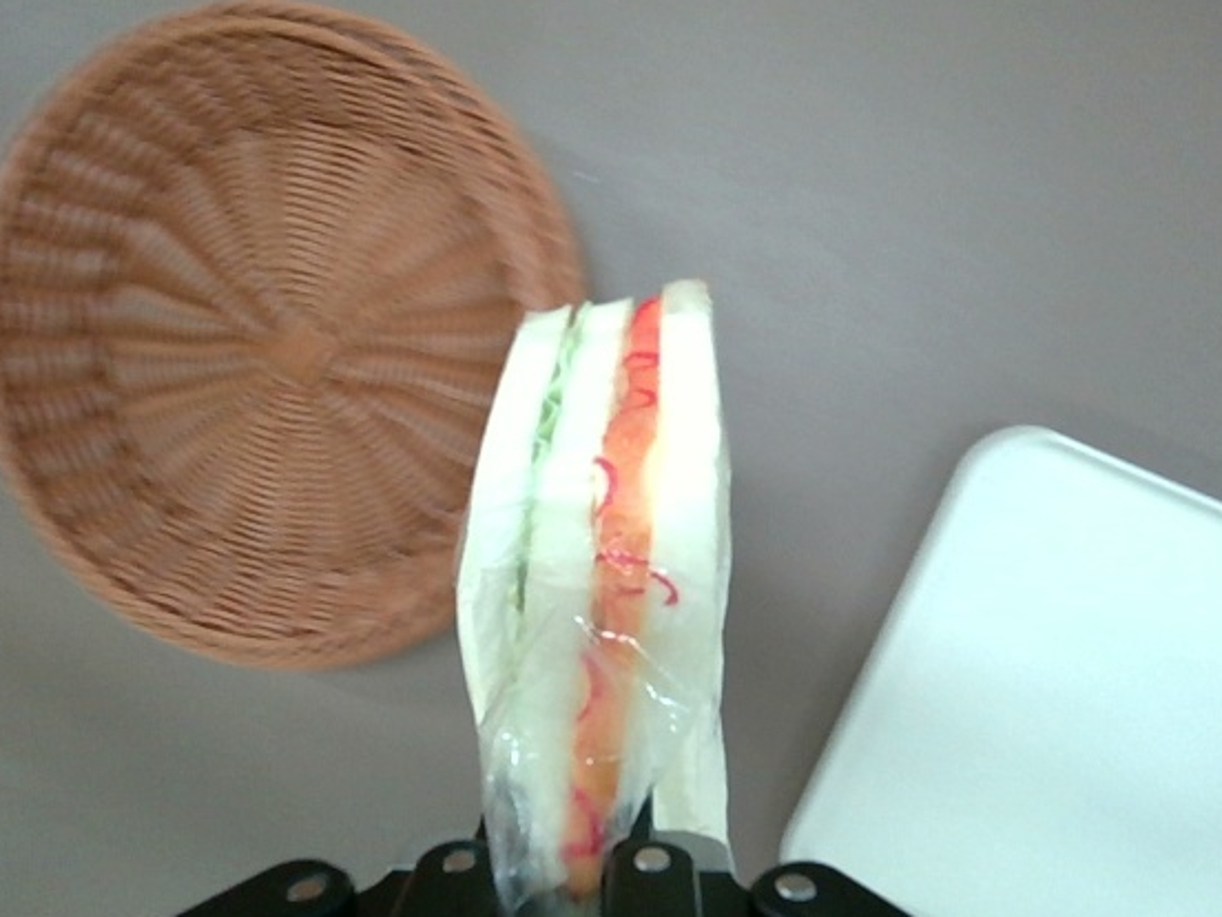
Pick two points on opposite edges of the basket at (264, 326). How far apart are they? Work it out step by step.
Real size ≈ 29.0 cm
Opposite edges: (133, 619), (375, 24)
Size in the image = sqrt((375 - 133)^2 + (619 - 24)^2) = 642 px
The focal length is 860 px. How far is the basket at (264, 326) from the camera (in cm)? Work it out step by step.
Distance from the camera = focal length * real size / size in the image = 860 * 29.0 / 642 = 38.8 cm
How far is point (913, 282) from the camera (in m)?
0.408
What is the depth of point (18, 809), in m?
0.484
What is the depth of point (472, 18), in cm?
41.0
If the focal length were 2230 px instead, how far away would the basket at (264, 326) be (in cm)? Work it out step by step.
Distance from the camera = focal length * real size / size in the image = 2230 * 29.0 / 642 = 100.7 cm
